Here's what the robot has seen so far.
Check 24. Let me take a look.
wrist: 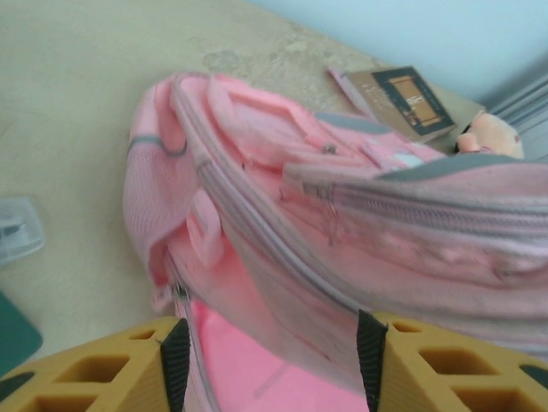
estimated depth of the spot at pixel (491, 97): 830 millimetres
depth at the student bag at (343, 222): 161 millimetres
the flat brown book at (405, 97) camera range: 583 millimetres
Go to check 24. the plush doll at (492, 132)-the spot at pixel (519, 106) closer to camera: the plush doll at (492, 132)
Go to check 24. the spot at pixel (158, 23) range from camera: 397 millimetres
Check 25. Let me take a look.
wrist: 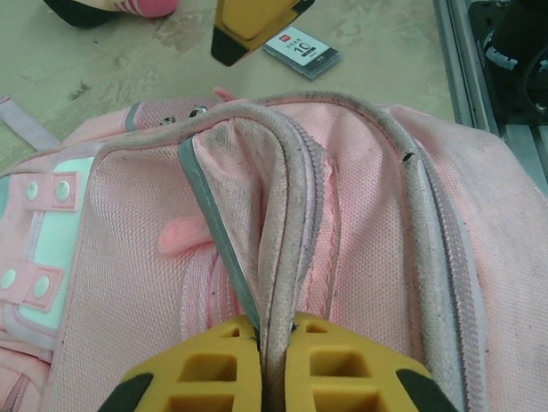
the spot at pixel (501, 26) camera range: 361 millimetres
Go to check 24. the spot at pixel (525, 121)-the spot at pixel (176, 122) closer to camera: the spot at pixel (176, 122)
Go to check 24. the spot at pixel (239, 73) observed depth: 431 millimetres
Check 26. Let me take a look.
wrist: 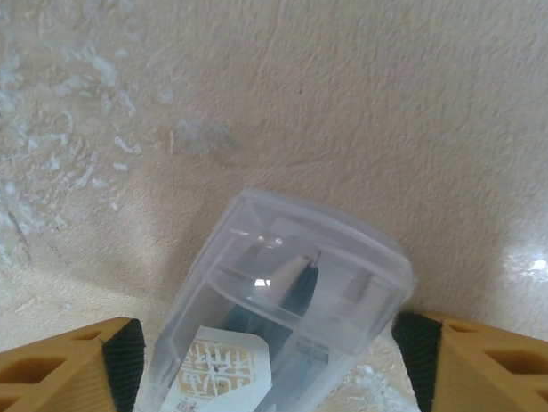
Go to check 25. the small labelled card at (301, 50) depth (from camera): 408 millimetres
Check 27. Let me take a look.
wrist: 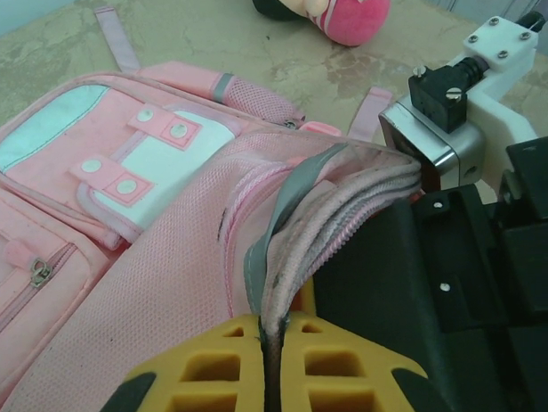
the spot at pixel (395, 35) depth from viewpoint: 451 millimetres
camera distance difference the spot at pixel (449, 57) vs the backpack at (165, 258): 255 millimetres
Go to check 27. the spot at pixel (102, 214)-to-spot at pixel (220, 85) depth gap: 113 millimetres
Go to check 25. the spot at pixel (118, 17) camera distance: 496 millimetres
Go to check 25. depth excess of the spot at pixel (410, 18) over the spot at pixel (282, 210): 358 millimetres
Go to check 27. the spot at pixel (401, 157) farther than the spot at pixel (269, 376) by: 66 millimetres
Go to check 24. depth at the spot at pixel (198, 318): 242 millimetres
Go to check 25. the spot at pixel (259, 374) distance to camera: 63 millimetres
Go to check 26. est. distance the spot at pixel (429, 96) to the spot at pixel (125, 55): 64 millimetres
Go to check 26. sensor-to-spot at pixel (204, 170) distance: 83 millimetres
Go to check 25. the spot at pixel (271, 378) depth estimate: 70 millimetres
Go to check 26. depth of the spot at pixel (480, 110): 67 millimetres
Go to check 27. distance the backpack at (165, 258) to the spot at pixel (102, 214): 73 millimetres
